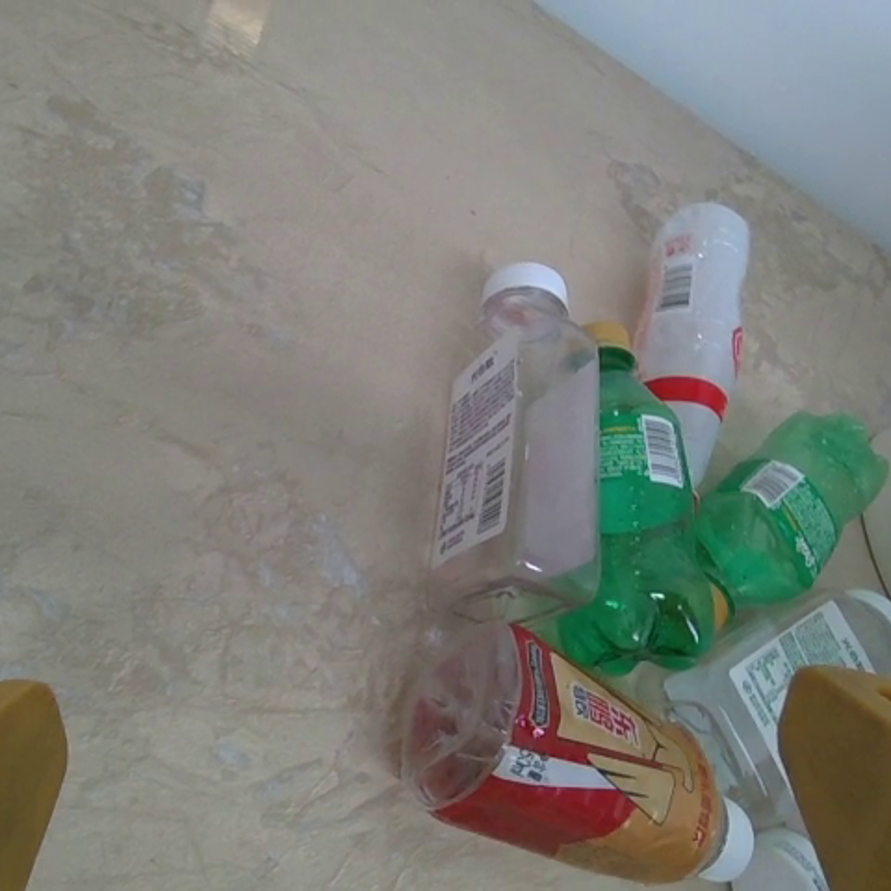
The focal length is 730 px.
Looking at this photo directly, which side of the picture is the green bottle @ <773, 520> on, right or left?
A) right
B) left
A)
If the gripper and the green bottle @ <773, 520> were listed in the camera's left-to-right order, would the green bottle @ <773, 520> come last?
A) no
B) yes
B)
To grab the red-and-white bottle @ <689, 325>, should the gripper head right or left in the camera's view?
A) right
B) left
A)
